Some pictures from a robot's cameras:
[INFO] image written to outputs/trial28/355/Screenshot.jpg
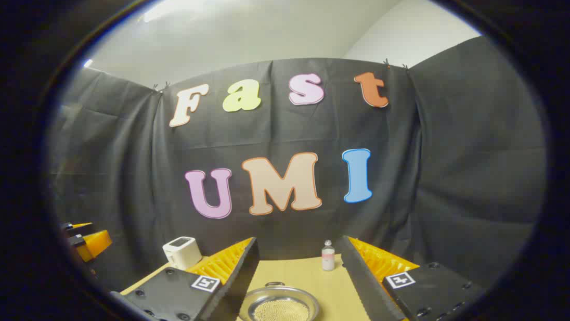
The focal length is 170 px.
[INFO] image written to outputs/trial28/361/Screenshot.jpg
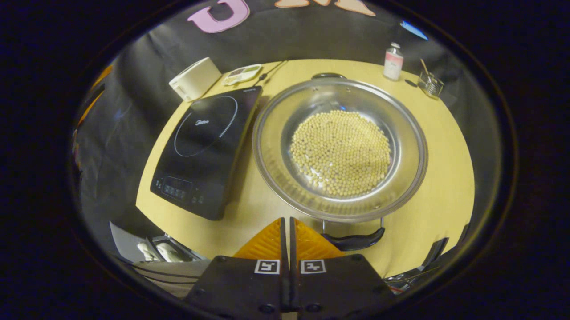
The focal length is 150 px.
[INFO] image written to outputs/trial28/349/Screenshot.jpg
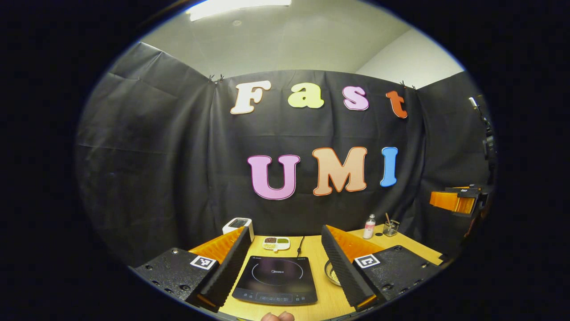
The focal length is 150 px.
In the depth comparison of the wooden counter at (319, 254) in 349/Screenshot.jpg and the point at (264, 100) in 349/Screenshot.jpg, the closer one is the wooden counter at (319, 254) in 349/Screenshot.jpg.
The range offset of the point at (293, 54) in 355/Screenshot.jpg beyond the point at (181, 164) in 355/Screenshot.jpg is 16.3 in.
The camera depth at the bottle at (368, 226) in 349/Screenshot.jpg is 25.6 in.
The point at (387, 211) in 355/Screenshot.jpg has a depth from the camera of 31.8 in.
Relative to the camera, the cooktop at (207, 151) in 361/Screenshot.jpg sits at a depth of 9.5 in.
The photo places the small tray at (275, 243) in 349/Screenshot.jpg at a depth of 28.1 in.
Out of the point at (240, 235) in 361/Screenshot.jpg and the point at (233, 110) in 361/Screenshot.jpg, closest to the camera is the point at (240, 235) in 361/Screenshot.jpg.
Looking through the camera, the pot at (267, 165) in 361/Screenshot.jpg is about 7.6 in away.
